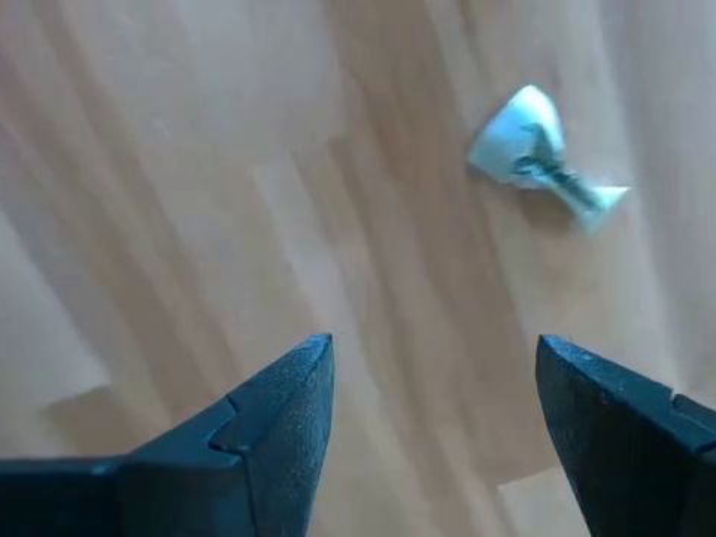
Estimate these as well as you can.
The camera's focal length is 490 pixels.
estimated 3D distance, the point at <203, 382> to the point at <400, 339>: 8.3 cm
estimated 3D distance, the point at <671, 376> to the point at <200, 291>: 20.5 cm
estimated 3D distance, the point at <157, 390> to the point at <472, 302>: 13.4 cm
